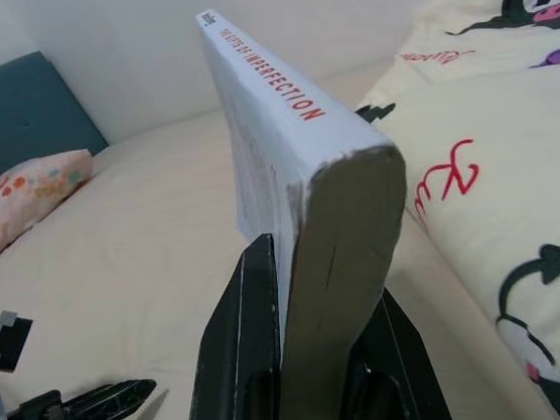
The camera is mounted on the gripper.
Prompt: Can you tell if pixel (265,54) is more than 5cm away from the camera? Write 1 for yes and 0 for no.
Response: 1

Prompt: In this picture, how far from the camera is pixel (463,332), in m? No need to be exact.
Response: 0.28m.

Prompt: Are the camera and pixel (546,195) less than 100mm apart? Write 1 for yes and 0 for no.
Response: 0

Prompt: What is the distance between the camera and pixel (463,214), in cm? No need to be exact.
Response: 26cm.

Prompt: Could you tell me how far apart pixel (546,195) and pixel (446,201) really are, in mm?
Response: 69mm.

